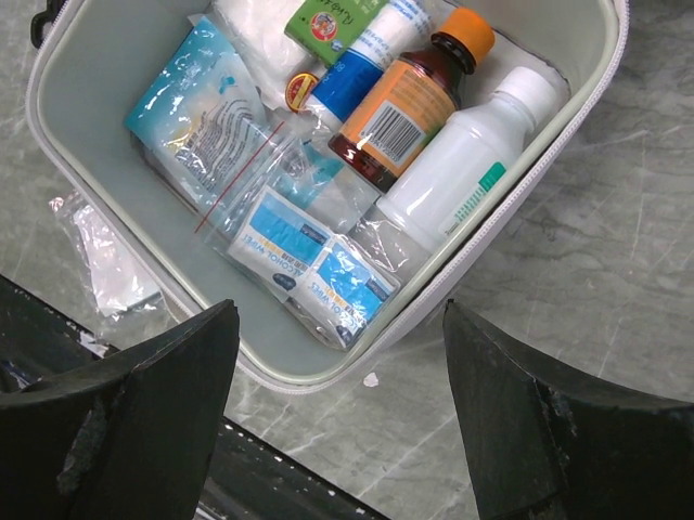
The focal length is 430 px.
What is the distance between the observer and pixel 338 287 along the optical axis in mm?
246

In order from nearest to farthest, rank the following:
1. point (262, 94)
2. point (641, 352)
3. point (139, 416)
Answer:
point (139, 416) → point (641, 352) → point (262, 94)

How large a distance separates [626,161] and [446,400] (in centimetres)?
16.7

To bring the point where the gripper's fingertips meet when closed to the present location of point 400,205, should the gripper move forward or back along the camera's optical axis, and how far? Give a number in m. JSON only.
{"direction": "forward", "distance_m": 0.066}

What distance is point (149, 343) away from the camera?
0.103 m

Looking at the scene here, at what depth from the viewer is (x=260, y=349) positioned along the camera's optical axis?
0.678 ft

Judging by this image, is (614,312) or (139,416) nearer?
(139,416)

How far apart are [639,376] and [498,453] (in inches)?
7.06

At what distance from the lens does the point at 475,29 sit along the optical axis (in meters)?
0.215

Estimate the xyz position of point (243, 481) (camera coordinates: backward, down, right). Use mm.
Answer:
(-289, 153, -76)

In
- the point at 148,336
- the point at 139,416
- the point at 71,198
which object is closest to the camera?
the point at 139,416

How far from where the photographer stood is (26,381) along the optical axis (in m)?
0.349

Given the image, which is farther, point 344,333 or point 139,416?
point 344,333

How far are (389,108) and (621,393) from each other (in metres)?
0.177

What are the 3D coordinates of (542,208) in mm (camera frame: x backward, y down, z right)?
(-241, -28, 106)

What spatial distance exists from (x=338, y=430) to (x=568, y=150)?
21.7 centimetres

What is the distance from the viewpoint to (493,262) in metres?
0.247

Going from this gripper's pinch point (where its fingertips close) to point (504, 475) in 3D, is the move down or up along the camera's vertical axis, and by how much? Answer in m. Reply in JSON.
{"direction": "down", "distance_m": 0.027}

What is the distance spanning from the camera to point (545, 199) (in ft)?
0.788

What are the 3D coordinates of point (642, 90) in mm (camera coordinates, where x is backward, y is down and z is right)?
(-228, -90, 155)

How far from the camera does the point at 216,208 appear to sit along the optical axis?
0.858 ft

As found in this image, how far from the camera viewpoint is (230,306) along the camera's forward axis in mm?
140

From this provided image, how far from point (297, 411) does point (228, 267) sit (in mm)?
105

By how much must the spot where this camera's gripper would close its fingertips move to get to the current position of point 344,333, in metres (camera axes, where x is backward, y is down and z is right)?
(-0.099, 0.025, -0.001)

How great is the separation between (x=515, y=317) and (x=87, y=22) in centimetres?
29.9

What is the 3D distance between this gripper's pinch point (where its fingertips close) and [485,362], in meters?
0.061

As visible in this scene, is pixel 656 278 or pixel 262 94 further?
pixel 262 94
